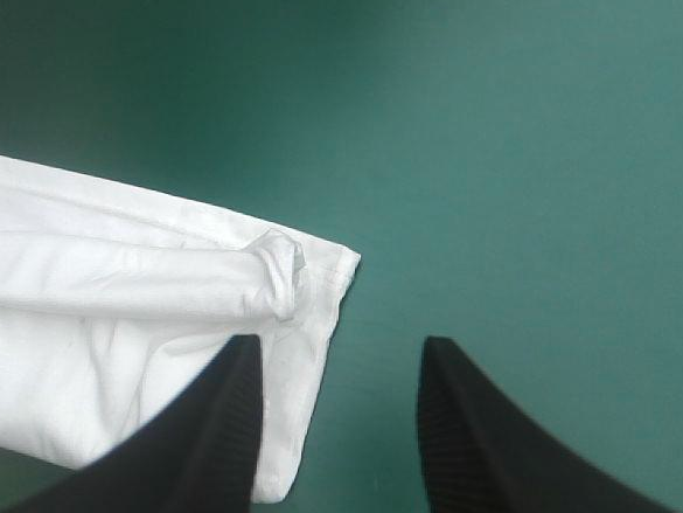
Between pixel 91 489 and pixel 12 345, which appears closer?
pixel 91 489

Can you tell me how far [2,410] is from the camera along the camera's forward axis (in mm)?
358

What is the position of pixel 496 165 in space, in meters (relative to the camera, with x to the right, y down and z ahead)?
(0.103, -0.060, 0.381)

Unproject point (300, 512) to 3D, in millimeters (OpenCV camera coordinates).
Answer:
(-23, 144, 336)

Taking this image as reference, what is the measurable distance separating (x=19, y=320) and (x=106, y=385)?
3.04 inches

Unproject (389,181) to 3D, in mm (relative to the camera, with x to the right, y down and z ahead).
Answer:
(32, -50, 384)

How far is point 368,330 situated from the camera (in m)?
0.360

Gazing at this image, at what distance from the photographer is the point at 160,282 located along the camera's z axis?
36.5cm

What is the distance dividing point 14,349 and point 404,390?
24.5cm

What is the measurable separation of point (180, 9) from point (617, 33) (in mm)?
317

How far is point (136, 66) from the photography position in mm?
422

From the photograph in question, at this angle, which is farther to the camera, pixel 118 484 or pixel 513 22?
pixel 513 22

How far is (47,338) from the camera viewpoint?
0.369 metres

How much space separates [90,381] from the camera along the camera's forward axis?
356 mm

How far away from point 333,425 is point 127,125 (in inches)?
9.89

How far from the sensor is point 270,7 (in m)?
0.426

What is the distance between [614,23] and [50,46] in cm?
41.2

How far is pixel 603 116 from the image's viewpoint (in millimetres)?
384

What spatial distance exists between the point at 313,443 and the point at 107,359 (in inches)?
5.35

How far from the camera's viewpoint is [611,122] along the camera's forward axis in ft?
1.254
